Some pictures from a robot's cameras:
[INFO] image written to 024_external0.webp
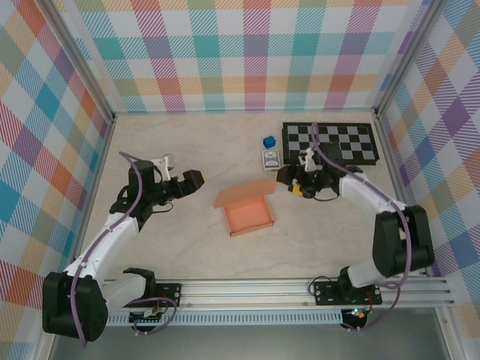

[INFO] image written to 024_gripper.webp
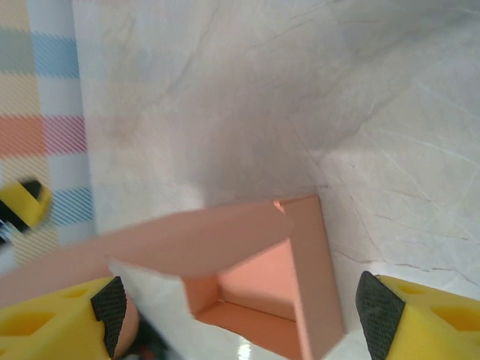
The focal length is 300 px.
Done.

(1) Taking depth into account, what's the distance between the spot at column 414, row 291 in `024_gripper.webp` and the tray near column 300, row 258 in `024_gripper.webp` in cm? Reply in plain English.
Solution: The straight-line distance between the spot at column 414, row 291 in `024_gripper.webp` and the tray near column 300, row 258 in `024_gripper.webp` is 11.2 centimeters.
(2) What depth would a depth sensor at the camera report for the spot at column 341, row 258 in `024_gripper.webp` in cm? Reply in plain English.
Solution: The depth of the spot at column 341, row 258 in `024_gripper.webp` is 19.8 centimeters.
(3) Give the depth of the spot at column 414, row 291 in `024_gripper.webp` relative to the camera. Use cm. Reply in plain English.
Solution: Along the camera's viewing axis, the spot at column 414, row 291 in `024_gripper.webp` is 7.5 centimeters out.
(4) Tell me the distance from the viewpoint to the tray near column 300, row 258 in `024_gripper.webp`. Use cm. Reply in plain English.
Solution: The tray near column 300, row 258 in `024_gripper.webp` is at a depth of 18.5 centimeters.
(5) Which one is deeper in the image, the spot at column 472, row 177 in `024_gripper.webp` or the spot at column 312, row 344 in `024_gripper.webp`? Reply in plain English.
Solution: Seen from the camera, of the spot at column 312, row 344 in `024_gripper.webp` and the spot at column 472, row 177 in `024_gripper.webp` the further one is the spot at column 312, row 344 in `024_gripper.webp`.
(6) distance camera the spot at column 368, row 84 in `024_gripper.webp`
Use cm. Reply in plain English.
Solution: The spot at column 368, row 84 in `024_gripper.webp` lies at roughly 16.9 centimeters from the camera.
